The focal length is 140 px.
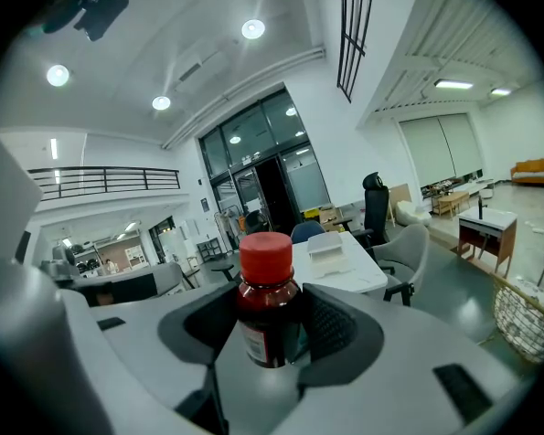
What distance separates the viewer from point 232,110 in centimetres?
360.6

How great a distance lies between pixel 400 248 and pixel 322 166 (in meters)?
2.918

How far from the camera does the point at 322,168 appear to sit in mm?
3190

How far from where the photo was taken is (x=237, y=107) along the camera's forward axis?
354.5 cm

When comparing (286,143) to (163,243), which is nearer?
(286,143)

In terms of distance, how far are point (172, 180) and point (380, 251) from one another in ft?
18.920

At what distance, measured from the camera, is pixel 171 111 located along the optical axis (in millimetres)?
3414

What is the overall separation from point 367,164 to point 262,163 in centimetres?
275.7

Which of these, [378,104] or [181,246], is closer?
[378,104]

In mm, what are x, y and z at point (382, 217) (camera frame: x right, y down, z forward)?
(994, -1, 1046)

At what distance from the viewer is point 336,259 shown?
626 mm

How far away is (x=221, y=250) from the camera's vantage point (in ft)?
14.686

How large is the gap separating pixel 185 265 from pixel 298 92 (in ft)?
22.149

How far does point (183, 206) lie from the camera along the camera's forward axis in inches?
184.66

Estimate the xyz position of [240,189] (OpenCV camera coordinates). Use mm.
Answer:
(-976, -872, 4225)

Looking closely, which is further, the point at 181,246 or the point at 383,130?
the point at 181,246

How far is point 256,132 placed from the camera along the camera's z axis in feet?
12.496

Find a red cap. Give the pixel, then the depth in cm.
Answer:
(266, 258), 11.2 cm
